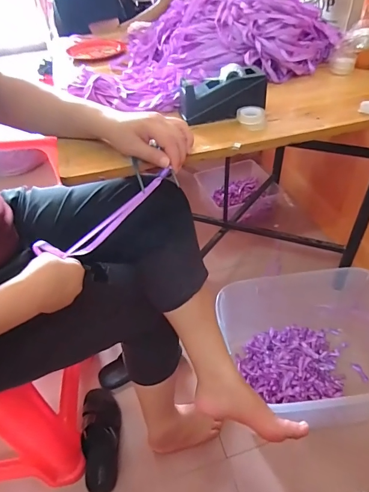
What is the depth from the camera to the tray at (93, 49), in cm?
97.4
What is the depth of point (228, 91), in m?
0.578
